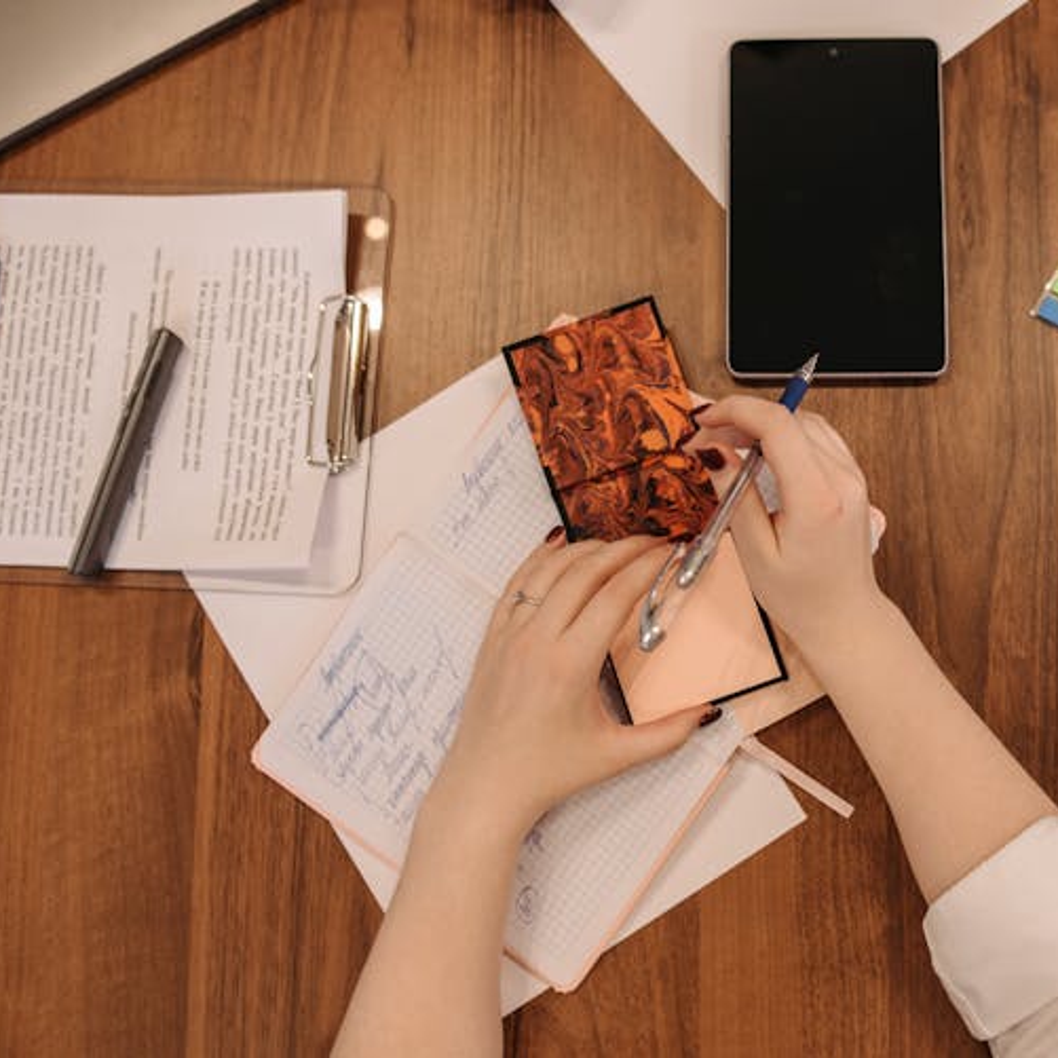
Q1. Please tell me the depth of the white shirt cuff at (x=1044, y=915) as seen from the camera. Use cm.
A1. 61.5 cm.

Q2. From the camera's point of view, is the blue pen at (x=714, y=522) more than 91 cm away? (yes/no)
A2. no

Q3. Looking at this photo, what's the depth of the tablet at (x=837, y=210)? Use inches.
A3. That's 27.5 in.

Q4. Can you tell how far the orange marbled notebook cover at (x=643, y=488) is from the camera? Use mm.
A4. Somewhere near 692 mm.

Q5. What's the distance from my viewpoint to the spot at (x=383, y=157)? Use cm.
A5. The camera is 73.1 cm from the spot at (x=383, y=157).

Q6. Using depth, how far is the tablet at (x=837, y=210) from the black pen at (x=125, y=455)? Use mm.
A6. That's roughly 383 mm.

